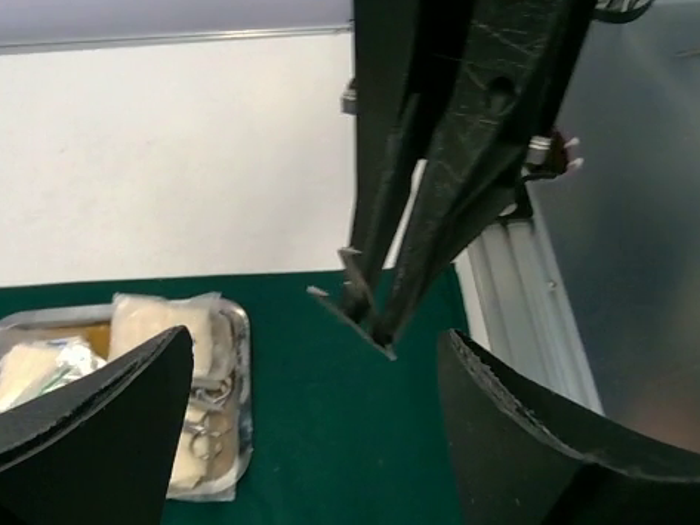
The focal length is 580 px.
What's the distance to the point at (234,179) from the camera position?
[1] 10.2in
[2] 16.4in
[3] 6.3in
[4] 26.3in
4
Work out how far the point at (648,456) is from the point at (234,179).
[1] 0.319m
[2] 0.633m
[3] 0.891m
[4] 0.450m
2
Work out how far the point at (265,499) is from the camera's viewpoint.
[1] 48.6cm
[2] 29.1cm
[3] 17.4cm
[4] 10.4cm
1
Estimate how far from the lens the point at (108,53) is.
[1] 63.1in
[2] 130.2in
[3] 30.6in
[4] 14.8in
3
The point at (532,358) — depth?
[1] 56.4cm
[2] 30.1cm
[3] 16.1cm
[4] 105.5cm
1
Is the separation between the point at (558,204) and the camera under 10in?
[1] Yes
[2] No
2
